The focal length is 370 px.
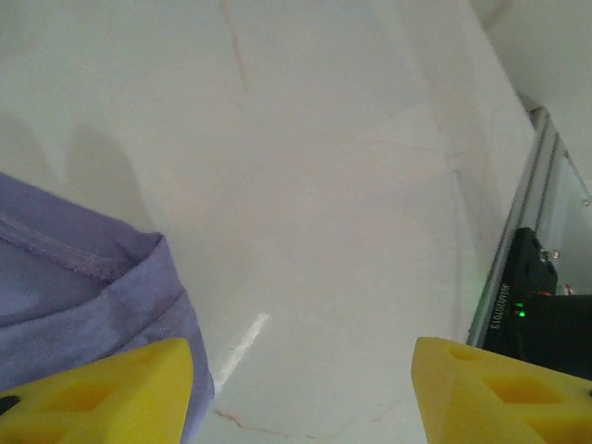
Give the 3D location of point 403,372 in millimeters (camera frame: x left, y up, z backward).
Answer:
(-61, -86, -205)

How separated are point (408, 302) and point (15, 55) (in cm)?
21.6

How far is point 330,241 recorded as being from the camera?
0.191 m

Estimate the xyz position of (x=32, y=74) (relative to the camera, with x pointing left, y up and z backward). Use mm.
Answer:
(90, 50, -123)

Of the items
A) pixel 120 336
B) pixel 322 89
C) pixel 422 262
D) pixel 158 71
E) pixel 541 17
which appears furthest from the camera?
pixel 541 17

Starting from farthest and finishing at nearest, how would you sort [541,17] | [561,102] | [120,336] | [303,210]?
[561,102]
[541,17]
[303,210]
[120,336]

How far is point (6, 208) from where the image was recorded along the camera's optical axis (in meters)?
0.108

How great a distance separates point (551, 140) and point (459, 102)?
0.717ft

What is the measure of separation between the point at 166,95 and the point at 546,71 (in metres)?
0.463

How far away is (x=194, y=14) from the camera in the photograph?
167 millimetres

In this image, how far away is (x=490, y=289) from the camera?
0.921 ft

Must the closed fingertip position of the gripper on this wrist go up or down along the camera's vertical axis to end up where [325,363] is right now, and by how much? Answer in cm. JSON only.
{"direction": "down", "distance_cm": 3.3}

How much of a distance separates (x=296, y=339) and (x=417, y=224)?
0.121 metres

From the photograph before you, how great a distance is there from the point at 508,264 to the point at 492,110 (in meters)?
0.153

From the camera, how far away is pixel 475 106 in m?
0.332

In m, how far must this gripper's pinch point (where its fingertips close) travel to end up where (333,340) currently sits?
0.091

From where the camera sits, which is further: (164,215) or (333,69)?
(333,69)

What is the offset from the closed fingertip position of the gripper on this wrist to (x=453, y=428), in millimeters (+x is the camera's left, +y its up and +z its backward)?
(-30, -6, 22)

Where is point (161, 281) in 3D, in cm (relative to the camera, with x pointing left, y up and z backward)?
(5.0, -2.2, -13.3)

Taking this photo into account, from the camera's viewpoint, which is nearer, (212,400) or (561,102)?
(212,400)

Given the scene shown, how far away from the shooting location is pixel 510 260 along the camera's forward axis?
304mm

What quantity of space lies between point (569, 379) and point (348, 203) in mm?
144

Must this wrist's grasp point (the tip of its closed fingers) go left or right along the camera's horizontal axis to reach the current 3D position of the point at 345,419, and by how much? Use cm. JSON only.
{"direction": "right", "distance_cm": 2.2}

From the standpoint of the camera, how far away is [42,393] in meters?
0.066

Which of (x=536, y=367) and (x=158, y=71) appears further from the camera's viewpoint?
(x=158, y=71)

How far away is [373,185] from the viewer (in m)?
0.221

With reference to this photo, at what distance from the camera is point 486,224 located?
0.980 ft
